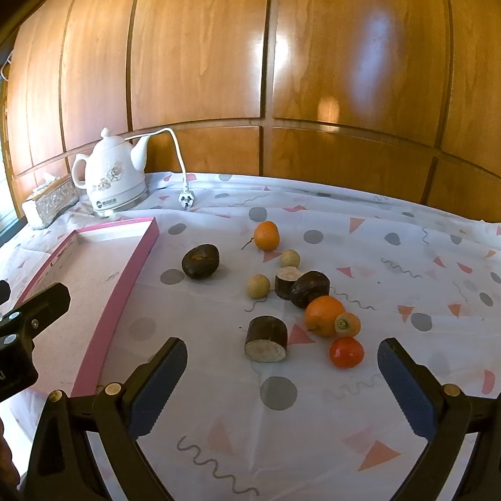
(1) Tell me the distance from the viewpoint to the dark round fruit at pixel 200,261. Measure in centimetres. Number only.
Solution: 26.4
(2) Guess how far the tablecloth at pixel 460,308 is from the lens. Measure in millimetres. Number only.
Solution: 256
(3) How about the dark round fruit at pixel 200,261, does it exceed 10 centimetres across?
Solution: no
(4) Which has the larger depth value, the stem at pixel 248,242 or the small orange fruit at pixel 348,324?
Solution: stem
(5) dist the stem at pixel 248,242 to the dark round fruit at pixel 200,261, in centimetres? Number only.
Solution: 8.5
